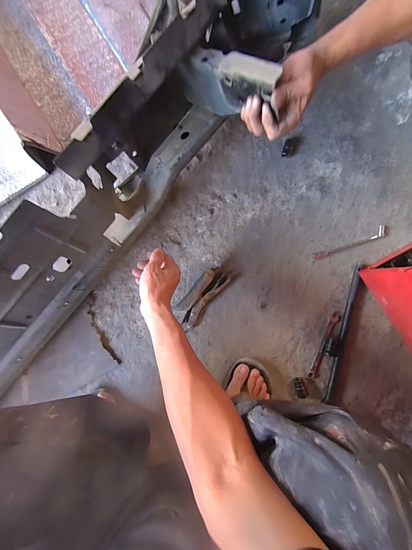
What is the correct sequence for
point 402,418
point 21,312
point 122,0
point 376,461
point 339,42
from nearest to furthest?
point 376,461 < point 339,42 < point 21,312 < point 402,418 < point 122,0

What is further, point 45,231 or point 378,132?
point 378,132

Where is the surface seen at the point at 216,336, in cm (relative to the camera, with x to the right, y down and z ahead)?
(2.4, 14.8, 61.3)

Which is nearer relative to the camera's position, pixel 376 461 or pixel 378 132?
pixel 376 461

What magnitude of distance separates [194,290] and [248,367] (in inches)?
8.38

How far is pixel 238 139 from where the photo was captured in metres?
0.63

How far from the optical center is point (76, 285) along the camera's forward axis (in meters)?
0.53

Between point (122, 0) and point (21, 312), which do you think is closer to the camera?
point (21, 312)

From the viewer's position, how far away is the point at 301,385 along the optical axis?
1.860 ft

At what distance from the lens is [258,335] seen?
23.67 inches

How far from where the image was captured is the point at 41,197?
2.217ft

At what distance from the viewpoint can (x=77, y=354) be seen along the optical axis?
62.7cm

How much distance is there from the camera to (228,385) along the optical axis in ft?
1.90

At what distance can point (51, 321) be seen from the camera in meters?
0.55

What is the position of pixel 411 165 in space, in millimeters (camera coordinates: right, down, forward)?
(472, -250, 583)

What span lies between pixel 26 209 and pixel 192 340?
0.42 m

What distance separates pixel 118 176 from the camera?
0.66 meters

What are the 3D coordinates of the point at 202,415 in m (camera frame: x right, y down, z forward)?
(-0.004, 0.167, 0.302)

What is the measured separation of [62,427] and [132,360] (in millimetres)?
240

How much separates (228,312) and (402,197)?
0.48 m

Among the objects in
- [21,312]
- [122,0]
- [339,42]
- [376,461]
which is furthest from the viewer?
[122,0]

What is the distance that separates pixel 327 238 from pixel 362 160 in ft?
0.65

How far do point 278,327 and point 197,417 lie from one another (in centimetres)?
35.2
